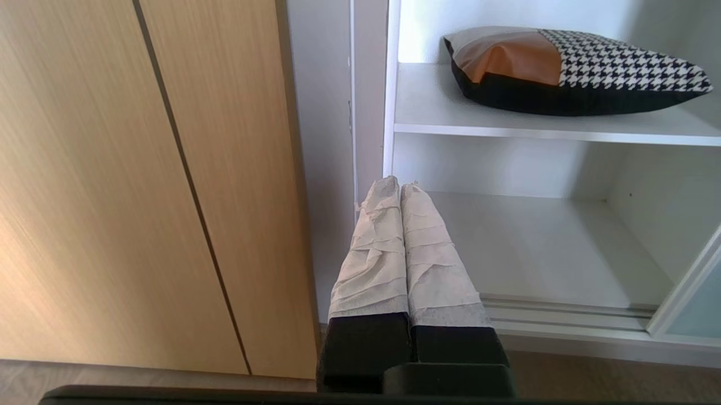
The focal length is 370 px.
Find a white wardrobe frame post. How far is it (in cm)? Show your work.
Pixel: (368, 100)
Edges: (355, 101), (385, 101)
Apparent span = 385 - 355 = 30 px
Actual span ~ 4.5 cm
Distance from the camera = focal length * actual span / apparent span = 370 * 4.5 / 30 = 55.5 cm
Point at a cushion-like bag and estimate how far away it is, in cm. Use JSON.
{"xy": [569, 67], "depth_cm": 66.2}
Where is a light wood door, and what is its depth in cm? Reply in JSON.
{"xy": [140, 185], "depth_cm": 47.5}
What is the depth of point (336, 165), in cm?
60.0
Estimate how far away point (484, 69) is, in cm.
66.3
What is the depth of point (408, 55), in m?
1.051
